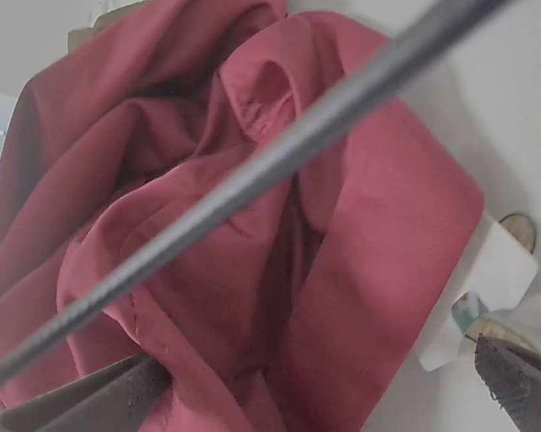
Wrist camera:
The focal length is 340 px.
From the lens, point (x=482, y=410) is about 9 cm away.
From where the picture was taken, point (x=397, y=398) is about 11 cm away.
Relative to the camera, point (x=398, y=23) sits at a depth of 13 cm.
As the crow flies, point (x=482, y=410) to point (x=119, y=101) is 20 cm.
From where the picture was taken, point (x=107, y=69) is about 15 cm away.
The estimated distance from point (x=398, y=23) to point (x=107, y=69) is 14 cm.
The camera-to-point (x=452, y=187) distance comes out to 9 cm.
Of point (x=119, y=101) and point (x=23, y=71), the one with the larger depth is point (x=23, y=71).
